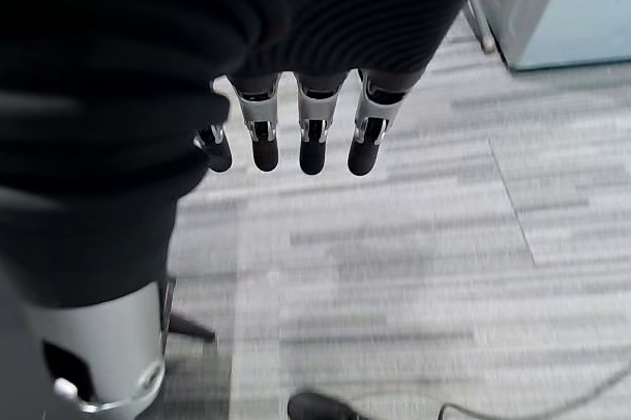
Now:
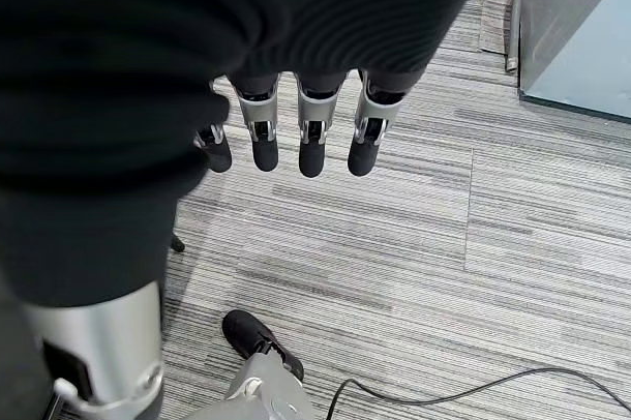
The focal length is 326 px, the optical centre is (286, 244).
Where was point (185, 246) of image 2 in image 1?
[216, 333]
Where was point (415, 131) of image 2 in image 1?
[418, 136]
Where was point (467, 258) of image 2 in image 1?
[532, 251]
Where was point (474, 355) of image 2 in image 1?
[589, 361]
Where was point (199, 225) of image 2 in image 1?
[223, 303]
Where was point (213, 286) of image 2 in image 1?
[260, 369]
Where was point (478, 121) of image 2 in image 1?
[478, 107]
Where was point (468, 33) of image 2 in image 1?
hidden
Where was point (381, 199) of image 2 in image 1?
[411, 215]
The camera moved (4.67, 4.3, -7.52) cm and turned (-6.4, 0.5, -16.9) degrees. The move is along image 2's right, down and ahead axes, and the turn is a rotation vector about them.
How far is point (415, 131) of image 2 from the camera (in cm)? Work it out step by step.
Match in image 1: (418, 136)
Lens distortion: small
With the camera's turn undone = (418, 136) rotated by (6.4, -0.5, 16.9) degrees = (452, 140)
Parallax in x = 452 - 415 = 37 px
Pixels from centre = 452 - 286 = 166 px
Depth = (focal length * move right - pixels from centre * move ahead) / parallax = (326 * 4.67 - 166 * (-7.52)) / 37 = (1522.42 - (-1248.32)) / 37 = 2770.74 / 37 = 74.9 cm
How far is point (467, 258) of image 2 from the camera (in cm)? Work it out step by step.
Match in image 1: (532, 251)
Lens distortion: small
With the camera's turn undone = (532, 251) rotated by (6.4, -0.5, 16.9) degrees = (518, 285)
Parallax in x = 518 - 467 = 51 px
Pixels from centre = 518 - 286 = 232 px
Depth = (focal length * move right - pixels from centre * move ahead) / parallax = (326 * 4.67 - 232 * (-7.52)) / 51 = (1522.42 - (-1744.64)) / 51 = 3267.06 / 51 = 64.1 cm
